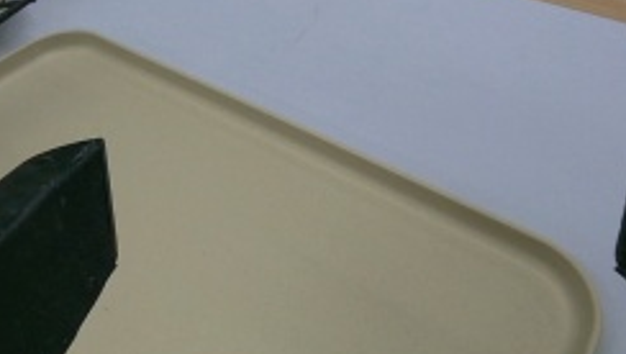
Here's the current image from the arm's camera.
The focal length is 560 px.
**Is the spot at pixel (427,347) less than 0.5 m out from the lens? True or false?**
true

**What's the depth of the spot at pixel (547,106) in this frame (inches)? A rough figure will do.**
13

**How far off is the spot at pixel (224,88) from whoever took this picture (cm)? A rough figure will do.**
33

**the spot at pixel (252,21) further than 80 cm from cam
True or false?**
false

